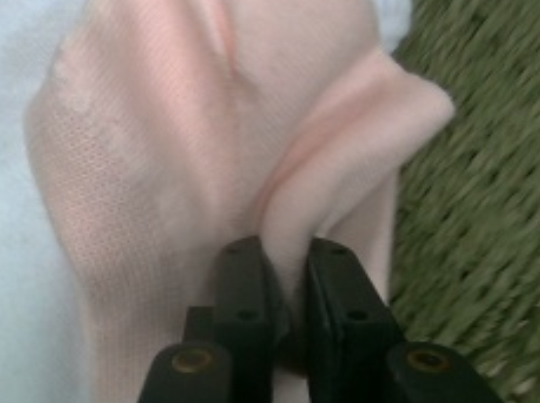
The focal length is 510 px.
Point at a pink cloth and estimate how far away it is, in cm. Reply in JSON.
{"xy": [293, 104], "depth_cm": 9.6}
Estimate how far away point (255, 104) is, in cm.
9.5
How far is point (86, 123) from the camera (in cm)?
8.3
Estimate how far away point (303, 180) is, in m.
0.097
